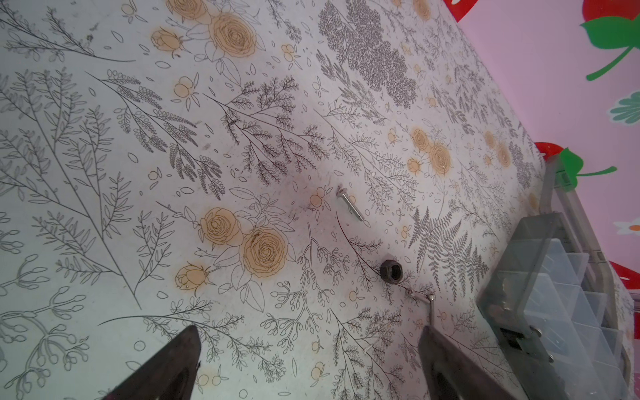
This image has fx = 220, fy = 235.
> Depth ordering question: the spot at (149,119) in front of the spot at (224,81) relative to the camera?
Yes
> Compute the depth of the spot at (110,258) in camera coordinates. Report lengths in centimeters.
Roughly 14.6 centimeters
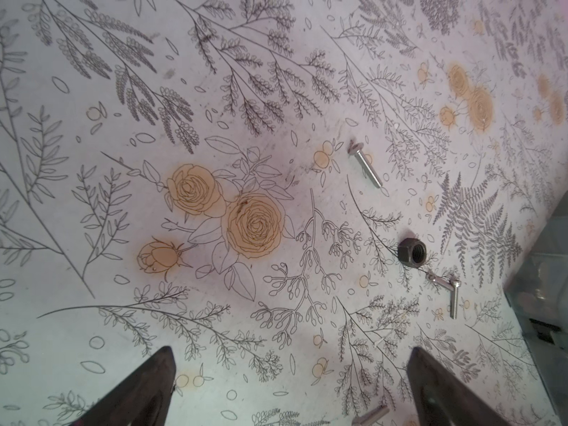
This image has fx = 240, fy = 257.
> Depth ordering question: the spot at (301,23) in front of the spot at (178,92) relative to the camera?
No
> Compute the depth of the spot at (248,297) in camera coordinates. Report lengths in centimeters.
Roughly 15.0 centimeters
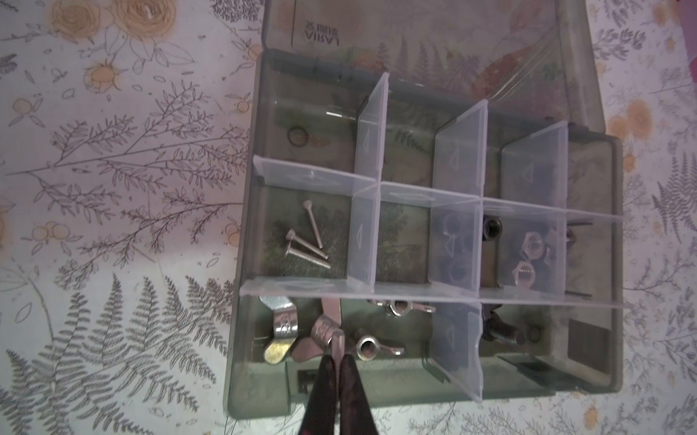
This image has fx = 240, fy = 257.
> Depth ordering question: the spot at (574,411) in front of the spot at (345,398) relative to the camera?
No
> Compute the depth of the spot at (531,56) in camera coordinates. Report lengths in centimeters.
Roughly 24.1 centimeters
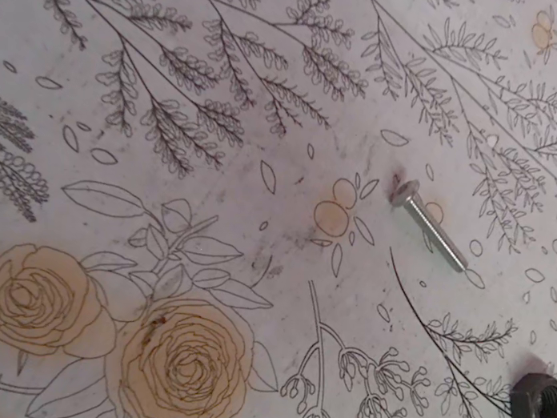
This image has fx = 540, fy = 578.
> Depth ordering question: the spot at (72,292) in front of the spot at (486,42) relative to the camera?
Yes
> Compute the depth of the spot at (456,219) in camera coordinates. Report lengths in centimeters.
Roughly 19.9 centimeters
